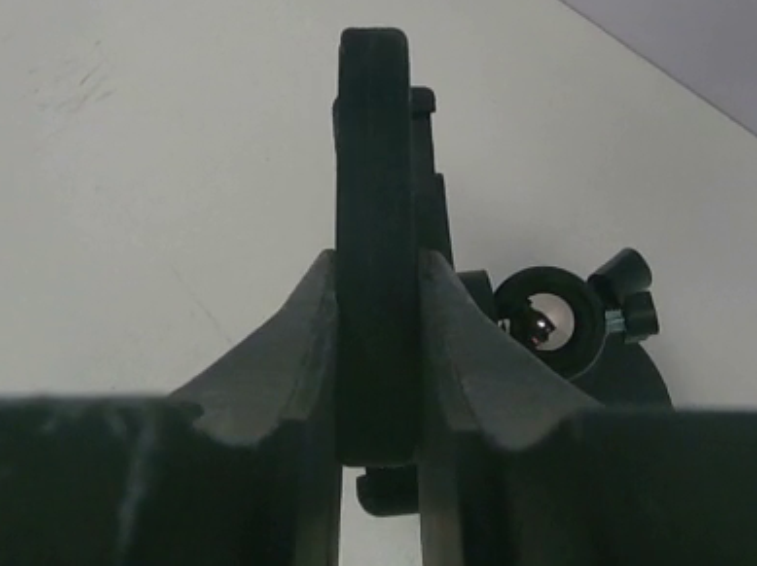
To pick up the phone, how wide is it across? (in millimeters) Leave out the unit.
13
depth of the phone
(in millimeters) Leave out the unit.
125
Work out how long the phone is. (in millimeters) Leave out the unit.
71
